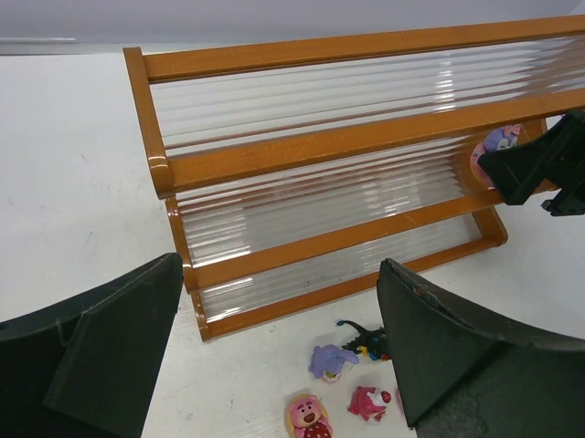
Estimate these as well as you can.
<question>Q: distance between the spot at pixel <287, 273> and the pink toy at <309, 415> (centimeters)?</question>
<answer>18.3 centimetres</answer>
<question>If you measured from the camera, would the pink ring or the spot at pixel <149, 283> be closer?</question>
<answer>There isn't a pink ring in this view.</answer>
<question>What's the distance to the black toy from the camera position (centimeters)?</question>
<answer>47.3 centimetres</answer>
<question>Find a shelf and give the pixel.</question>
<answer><274, 155></answer>
